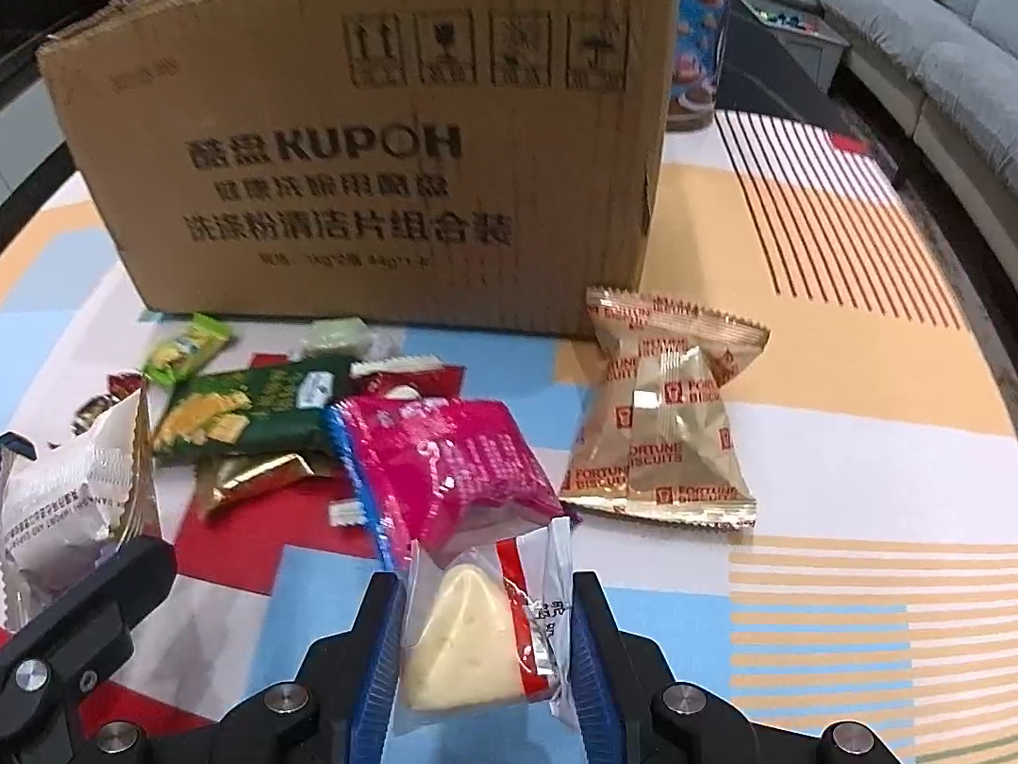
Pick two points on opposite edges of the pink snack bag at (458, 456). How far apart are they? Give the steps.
Actual size ≈ 5.1 cm
Opposite edges: (360, 496), (519, 433)
Apparent size = √((519 - 360)² + (496 - 433)²) = 171 px
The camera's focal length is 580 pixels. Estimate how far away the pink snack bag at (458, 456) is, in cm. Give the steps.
Depth = focal length · actual size / apparent size = 580 · 5.1 / 171 = 17.3 cm
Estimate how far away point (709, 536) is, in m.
0.186
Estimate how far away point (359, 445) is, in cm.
16.8
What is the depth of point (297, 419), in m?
0.196
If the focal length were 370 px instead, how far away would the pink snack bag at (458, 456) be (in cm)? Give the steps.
Depth = focal length · actual size / apparent size = 370 · 5.1 / 171 = 11.0 cm
